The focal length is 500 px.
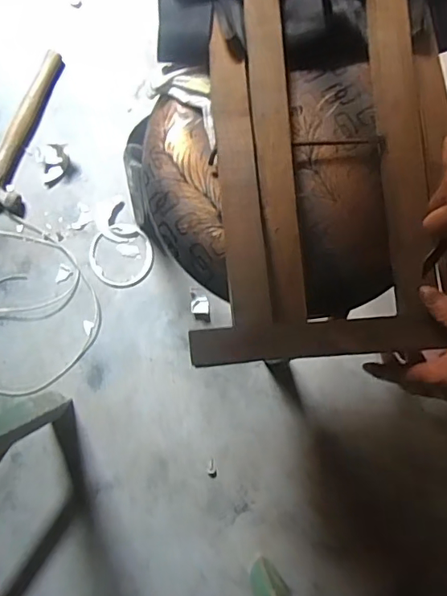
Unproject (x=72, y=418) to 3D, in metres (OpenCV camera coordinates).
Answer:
(-0.279, 0.221, 0.924)

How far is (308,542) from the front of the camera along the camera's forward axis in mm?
939

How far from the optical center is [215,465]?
94.0cm

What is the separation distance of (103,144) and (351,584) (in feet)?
3.11

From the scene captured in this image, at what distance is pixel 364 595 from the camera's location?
36.70 inches

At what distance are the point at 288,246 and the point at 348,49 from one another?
21.8cm

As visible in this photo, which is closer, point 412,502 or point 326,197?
point 326,197

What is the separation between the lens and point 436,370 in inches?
16.40

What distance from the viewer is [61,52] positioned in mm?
981

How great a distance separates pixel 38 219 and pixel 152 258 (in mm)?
239

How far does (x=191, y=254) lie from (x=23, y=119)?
673mm

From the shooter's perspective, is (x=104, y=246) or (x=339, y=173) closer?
(x=339, y=173)

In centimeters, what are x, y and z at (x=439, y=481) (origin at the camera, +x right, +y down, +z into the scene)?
(40.6, 34.5, 98.8)

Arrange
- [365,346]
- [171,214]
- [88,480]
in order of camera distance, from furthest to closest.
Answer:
[88,480], [171,214], [365,346]

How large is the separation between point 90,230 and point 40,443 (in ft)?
1.35

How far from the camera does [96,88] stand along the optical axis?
38.93 inches

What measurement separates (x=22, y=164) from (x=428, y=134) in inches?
30.42

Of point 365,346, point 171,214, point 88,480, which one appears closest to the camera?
point 365,346

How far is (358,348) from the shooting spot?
417 millimetres

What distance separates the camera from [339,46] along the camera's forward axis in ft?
1.62

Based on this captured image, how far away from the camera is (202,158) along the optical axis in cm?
47.5

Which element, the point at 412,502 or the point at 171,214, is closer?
the point at 171,214

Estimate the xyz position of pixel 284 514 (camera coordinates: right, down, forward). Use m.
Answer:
(0.108, 0.391, 0.935)
